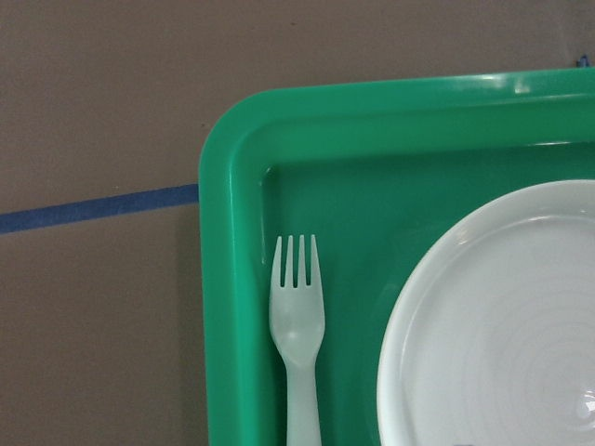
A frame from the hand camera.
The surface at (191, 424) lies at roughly 20.2 centimetres from the camera.
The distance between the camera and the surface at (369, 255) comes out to 20.8 centimetres.
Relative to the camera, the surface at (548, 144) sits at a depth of 21.6 centimetres.
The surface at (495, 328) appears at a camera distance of 19.3 centimetres.
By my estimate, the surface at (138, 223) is 21.5 centimetres from the camera.
